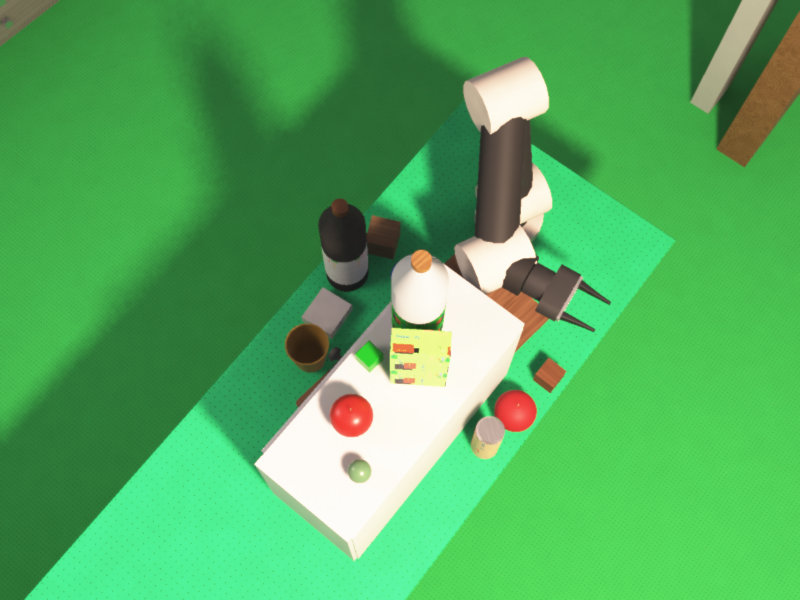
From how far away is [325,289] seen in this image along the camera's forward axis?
2052 mm

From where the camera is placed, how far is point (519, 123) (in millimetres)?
1813

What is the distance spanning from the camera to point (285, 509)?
1925 millimetres

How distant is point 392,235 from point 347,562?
2.127 ft

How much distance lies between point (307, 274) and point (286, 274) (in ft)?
0.187

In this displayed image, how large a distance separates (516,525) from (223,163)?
128.1 cm

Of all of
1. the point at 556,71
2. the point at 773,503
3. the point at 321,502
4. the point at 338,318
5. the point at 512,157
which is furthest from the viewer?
the point at 556,71

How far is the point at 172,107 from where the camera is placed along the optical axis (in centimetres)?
293.5

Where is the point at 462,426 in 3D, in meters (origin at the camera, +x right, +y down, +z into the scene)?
(0.120, 0.243, 1.951)

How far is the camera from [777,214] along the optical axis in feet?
9.267

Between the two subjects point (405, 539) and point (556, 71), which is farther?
point (556, 71)

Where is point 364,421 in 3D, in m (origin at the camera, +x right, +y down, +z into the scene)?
(-0.058, 0.197, 1.644)

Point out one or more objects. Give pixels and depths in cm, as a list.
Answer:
- ball (359,471): 163.3 cm
- box (327,312): 203.5 cm

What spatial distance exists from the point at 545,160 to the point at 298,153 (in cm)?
92.5

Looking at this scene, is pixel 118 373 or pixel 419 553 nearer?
pixel 419 553

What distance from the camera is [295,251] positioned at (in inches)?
109.34

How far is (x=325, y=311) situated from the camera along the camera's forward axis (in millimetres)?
2035

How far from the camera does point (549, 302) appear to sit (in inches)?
72.63
